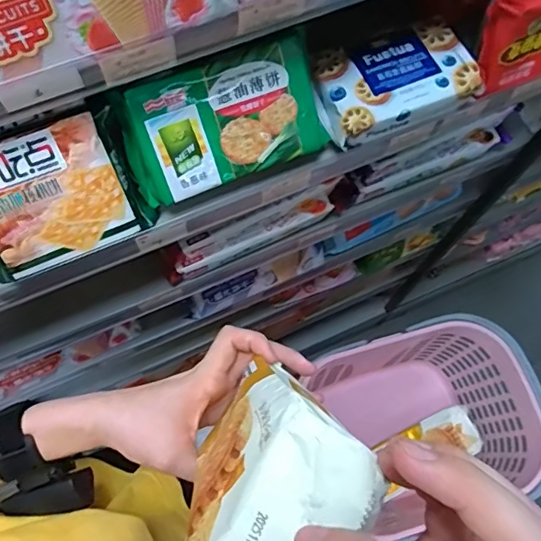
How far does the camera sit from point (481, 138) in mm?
711

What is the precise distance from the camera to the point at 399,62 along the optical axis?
1.722 feet

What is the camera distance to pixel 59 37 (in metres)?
0.335

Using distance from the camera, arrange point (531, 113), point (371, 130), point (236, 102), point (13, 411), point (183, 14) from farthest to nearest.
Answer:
point (531, 113)
point (371, 130)
point (236, 102)
point (13, 411)
point (183, 14)

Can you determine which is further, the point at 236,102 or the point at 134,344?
the point at 134,344

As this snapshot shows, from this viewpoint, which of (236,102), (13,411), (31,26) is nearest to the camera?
(31,26)

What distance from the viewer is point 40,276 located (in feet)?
1.584

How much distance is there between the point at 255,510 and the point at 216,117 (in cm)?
36.0

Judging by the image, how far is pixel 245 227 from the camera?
622 mm

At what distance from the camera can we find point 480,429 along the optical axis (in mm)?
1002

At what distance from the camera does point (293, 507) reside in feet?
0.620

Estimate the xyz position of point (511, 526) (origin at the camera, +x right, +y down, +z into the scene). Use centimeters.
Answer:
(7.5, 8.0, 16.0)

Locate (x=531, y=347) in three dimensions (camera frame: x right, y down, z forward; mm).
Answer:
(946, 280, 1881)

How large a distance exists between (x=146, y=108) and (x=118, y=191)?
7.6 cm

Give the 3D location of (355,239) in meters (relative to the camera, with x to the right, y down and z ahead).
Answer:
(0.141, -0.051, 0.867)

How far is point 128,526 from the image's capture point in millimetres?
384

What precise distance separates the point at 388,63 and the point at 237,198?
201mm

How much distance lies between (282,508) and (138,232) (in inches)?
13.84

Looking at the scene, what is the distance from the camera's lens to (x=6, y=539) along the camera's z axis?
36.9 centimetres

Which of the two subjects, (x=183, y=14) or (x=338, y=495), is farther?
(x=183, y=14)

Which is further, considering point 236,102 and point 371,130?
point 371,130

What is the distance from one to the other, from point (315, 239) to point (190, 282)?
0.181m

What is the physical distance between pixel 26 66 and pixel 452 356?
2.977 ft
